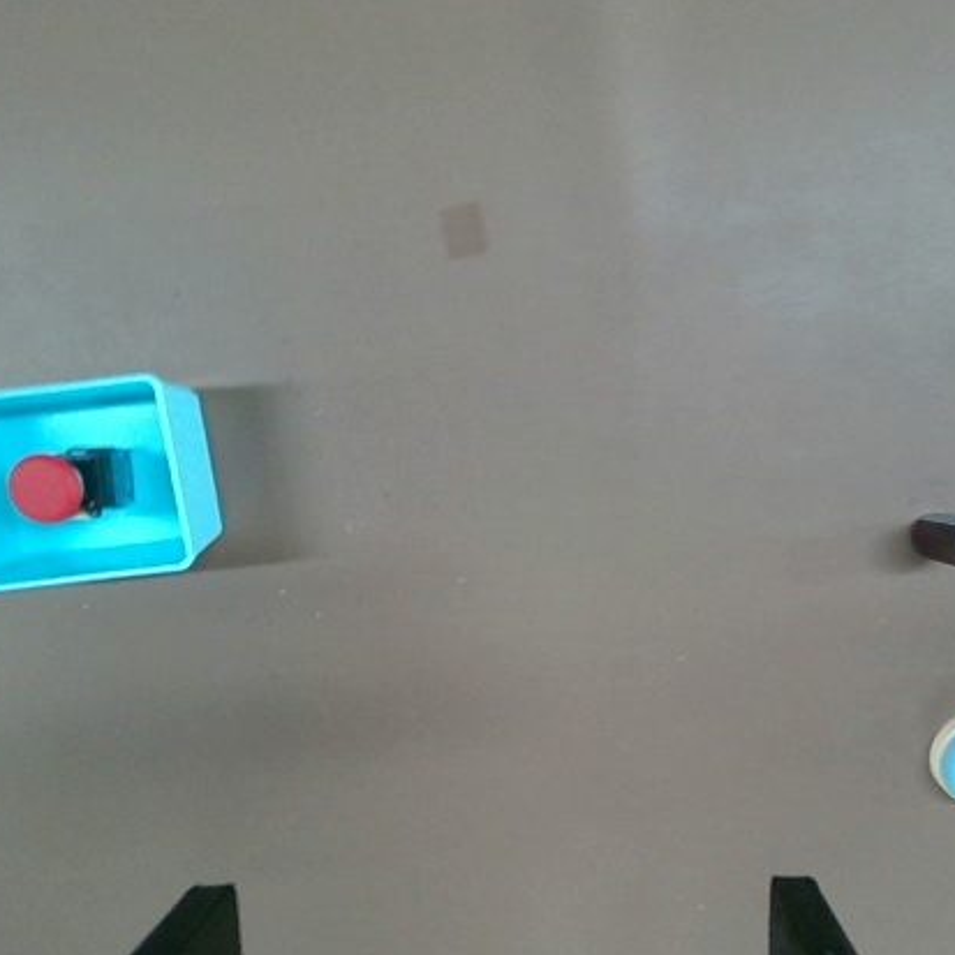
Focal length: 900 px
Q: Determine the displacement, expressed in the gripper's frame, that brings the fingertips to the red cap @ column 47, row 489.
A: Left by 0.271 metres / up by 0.074 metres / forward by 0.325 metres.
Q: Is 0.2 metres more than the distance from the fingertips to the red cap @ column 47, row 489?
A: No.
